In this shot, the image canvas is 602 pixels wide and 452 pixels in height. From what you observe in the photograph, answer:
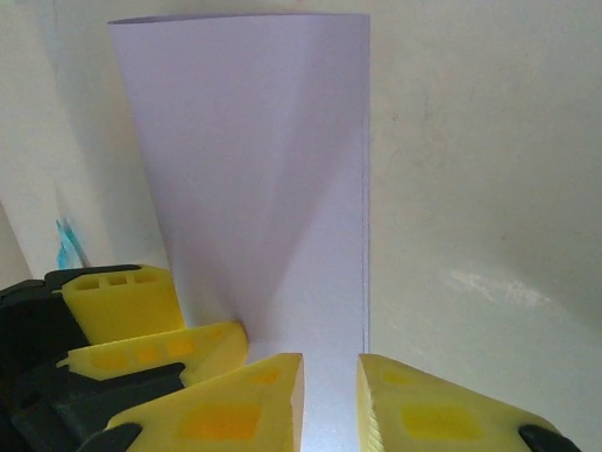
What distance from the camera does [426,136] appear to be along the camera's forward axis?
0.10 m

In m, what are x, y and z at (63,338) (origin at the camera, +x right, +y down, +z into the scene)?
(-0.098, 0.046, 0.195)

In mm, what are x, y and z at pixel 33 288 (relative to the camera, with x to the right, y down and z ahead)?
(-111, 26, 194)

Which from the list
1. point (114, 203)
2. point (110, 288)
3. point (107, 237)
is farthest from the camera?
point (107, 237)

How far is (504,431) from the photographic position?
0.204 ft

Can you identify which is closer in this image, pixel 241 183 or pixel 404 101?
pixel 404 101

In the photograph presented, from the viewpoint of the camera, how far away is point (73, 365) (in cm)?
15.2

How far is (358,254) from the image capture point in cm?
13.1

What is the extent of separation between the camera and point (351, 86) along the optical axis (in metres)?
0.11

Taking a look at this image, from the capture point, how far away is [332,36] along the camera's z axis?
0.11 m

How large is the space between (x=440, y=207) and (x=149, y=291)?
15.1 centimetres

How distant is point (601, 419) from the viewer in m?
0.09

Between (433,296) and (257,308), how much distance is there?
8.9 centimetres

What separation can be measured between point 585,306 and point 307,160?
0.08 meters

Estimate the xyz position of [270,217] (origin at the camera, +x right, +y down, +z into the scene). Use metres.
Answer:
(-0.010, -0.003, 0.157)

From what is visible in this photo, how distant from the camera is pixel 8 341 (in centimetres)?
17.2

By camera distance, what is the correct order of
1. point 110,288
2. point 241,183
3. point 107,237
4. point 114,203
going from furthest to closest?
point 107,237 → point 114,203 → point 110,288 → point 241,183

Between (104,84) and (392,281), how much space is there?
0.557ft

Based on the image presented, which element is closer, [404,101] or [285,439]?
[285,439]

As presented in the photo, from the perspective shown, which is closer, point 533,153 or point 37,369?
point 533,153

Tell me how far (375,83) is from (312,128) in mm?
26

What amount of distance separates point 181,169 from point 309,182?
77 mm

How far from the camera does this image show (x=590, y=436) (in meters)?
0.10
